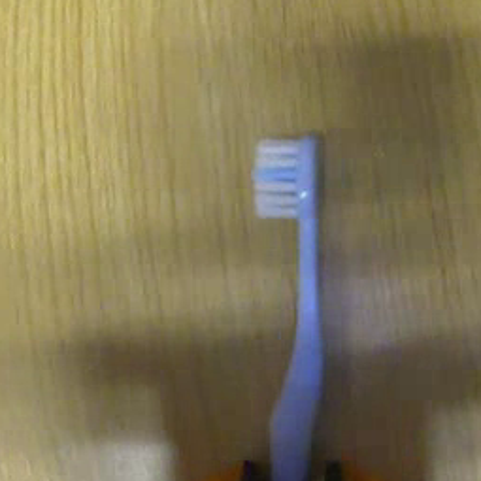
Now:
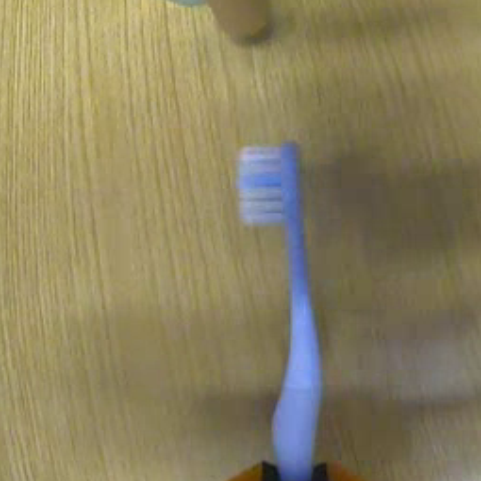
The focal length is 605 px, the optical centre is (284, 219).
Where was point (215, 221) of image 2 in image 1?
[115, 176]
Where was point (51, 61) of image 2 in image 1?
out of view
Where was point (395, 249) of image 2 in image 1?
[366, 245]
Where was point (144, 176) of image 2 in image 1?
[18, 105]
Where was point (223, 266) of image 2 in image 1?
[118, 236]
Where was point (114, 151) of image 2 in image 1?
out of view
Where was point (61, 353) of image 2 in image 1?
out of view
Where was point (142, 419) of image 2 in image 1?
out of view
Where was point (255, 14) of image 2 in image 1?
out of view
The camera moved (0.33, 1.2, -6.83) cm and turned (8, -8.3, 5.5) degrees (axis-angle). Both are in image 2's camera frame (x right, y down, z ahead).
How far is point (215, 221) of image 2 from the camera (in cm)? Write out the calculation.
Same point in image 1: (115, 176)
Lens distortion: too large to triangulate
Estimated depth: about 21.8 cm
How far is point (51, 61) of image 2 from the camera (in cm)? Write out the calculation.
Same point in image 1: out of view, so can't triangulate
Estimated depth: about 25.4 cm
